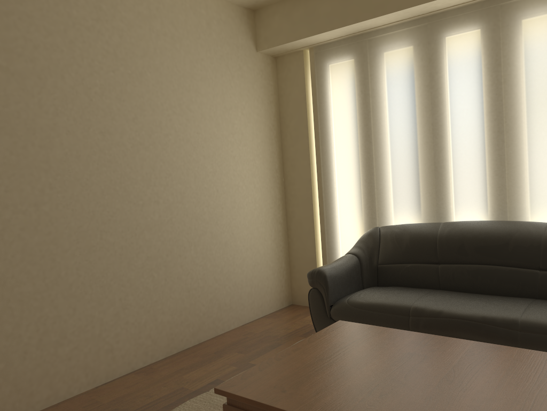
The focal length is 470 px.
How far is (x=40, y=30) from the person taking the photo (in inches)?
119

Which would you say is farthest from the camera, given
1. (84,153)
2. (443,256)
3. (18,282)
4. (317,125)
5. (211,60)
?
(317,125)

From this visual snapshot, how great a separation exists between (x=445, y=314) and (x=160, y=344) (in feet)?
7.01

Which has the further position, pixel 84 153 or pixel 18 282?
pixel 84 153

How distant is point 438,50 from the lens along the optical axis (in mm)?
3861

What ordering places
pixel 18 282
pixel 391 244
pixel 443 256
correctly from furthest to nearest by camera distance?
pixel 391 244 > pixel 443 256 > pixel 18 282

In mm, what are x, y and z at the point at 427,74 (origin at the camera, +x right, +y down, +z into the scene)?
(1280, -1089, 3933)

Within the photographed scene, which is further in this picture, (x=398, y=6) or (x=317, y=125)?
(x=317, y=125)

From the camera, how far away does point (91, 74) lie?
329 cm

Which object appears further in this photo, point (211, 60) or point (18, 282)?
point (211, 60)

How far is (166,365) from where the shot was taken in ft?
11.7

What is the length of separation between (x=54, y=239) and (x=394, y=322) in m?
2.30

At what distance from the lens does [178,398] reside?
3.01 m

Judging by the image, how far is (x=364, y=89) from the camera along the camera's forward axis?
430 centimetres

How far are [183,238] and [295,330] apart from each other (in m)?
1.28

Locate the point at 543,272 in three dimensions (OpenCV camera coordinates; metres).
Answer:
(1.79, 0.44, 3.14)

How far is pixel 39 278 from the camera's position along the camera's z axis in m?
2.99

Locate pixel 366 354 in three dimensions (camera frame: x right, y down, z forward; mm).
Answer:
(448, 712, 2276)

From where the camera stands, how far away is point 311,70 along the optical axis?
15.3ft

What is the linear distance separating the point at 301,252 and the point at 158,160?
1.89 metres

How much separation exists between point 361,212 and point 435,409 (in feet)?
9.21

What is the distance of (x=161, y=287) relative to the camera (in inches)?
147

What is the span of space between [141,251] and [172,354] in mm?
889
